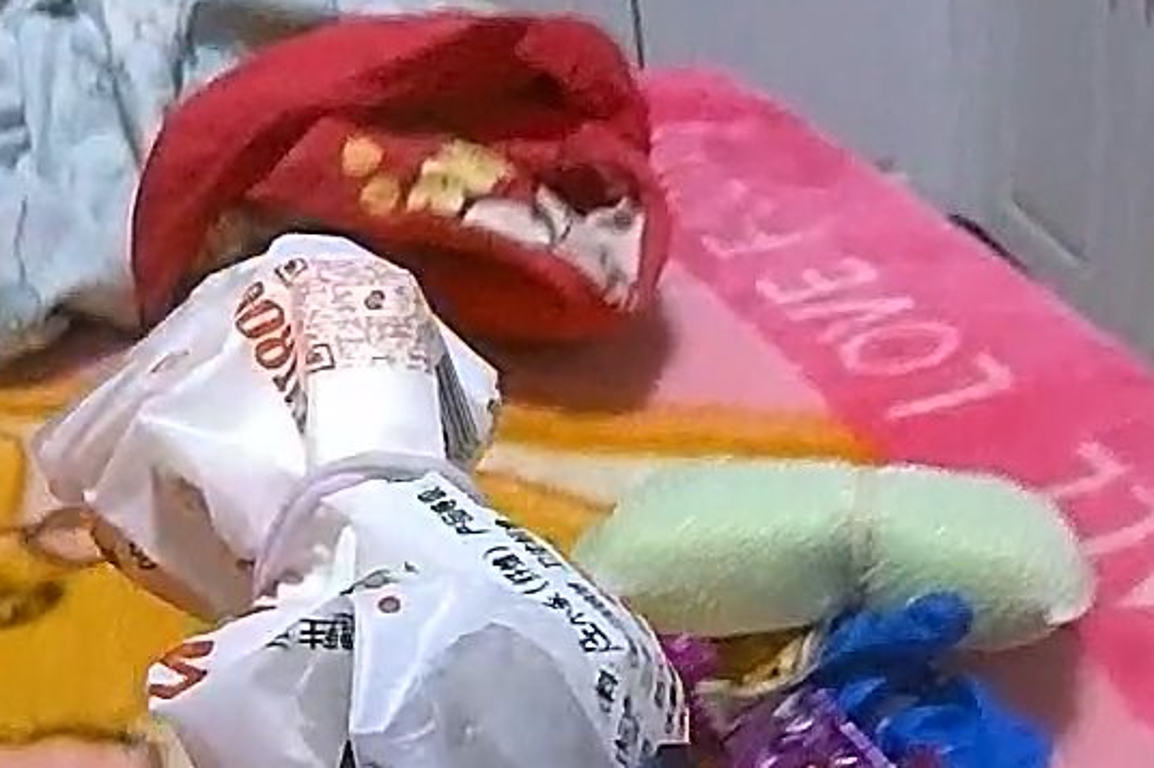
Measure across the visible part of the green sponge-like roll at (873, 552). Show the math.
True size ~ 12.4 cm
Edges: (585, 540), (1086, 562)
Size in the image = sqrt((1086 - 585)**2 + (562 - 540)**2) = 501 px
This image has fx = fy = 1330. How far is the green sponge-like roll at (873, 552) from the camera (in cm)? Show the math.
Distance = focal length * true size / size in the image = 1330 * 12.4 / 501 = 32.9 cm
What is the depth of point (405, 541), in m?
0.145
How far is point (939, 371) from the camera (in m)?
0.461
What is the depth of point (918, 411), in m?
0.438
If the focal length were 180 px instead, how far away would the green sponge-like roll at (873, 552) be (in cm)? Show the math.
Distance = focal length * true size / size in the image = 180 * 12.4 / 501 = 4.5 cm
